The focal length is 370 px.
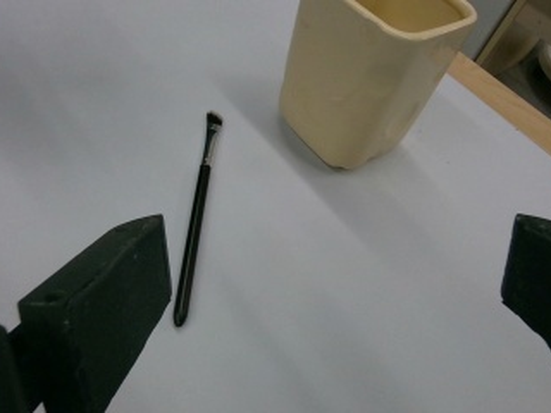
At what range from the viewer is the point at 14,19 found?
29.7 centimetres

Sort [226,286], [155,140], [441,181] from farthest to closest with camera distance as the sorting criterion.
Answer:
[441,181] → [155,140] → [226,286]

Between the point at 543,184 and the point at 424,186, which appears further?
the point at 543,184

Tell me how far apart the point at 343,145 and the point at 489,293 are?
0.135 m

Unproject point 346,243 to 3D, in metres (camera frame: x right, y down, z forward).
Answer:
(0.046, 0.024, 0.235)

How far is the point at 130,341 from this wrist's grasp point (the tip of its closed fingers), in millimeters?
61

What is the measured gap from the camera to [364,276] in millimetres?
224

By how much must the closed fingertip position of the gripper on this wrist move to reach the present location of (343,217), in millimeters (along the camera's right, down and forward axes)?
(28, -1, 135)

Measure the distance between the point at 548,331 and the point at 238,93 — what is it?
262 millimetres

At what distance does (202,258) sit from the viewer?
0.700 ft

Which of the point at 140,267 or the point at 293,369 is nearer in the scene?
the point at 140,267

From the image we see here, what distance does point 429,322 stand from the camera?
0.701 ft

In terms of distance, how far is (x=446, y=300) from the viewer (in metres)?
0.224

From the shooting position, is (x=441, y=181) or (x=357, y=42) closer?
(x=357, y=42)

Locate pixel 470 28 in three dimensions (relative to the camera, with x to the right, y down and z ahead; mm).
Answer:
(110, -101, 202)

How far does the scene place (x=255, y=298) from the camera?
8.09 inches

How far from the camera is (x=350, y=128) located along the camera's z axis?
8.96 inches

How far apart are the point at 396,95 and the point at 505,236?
142 mm

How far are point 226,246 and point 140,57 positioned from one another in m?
0.177

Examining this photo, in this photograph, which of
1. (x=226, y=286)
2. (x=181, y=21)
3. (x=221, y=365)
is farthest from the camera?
(x=181, y=21)

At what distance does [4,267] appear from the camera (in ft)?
0.637

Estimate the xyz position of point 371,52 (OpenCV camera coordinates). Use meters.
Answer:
(0.049, -0.079, 0.188)

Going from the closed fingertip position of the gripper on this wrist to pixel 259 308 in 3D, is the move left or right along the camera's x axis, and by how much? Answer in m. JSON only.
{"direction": "left", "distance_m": 0.026}

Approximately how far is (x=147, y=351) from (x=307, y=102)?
0.173m

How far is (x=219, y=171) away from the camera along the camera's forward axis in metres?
0.250

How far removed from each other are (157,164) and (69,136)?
0.057 meters

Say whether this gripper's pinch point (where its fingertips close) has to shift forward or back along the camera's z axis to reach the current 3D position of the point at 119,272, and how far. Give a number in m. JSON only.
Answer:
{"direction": "back", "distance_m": 0.038}
